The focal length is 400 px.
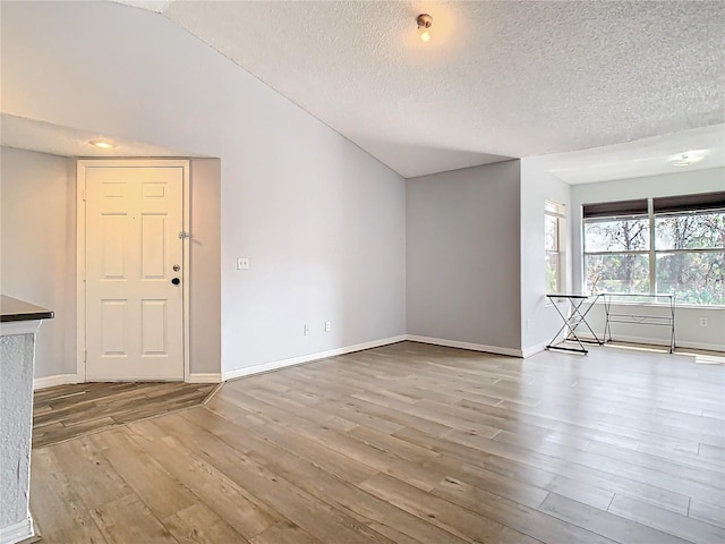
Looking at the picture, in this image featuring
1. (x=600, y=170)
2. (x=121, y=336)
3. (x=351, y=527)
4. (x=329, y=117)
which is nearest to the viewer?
(x=351, y=527)

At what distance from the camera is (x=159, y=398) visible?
10.9 ft

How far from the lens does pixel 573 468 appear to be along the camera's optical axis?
2.10m

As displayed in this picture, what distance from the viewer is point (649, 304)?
5.66 meters

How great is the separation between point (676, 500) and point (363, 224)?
411 cm

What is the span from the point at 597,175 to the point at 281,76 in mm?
4575

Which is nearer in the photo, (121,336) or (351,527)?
(351,527)

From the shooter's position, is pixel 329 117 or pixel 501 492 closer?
pixel 501 492

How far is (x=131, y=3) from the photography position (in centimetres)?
319

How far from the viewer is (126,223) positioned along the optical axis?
3.81m

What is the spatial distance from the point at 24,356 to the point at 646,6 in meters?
3.70

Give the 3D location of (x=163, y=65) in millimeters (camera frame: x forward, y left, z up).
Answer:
(3426, 1715, 1783)

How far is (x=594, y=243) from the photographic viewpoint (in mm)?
6266

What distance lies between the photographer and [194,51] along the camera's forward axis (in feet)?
11.8

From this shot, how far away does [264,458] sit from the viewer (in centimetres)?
224

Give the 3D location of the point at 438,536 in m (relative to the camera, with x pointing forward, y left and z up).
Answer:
(1.57, -0.30, -1.05)

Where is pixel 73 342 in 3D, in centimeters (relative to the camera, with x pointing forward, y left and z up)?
(374, 273, -67)

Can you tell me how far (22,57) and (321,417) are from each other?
10.9ft

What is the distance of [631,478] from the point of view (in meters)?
1.99

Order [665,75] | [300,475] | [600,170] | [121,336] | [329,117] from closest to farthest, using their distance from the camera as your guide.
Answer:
[300,475] < [665,75] < [121,336] < [329,117] < [600,170]

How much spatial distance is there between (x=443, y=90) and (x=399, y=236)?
2496 mm

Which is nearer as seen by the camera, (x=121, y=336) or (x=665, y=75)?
(x=665, y=75)

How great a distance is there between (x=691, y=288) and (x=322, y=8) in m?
5.83
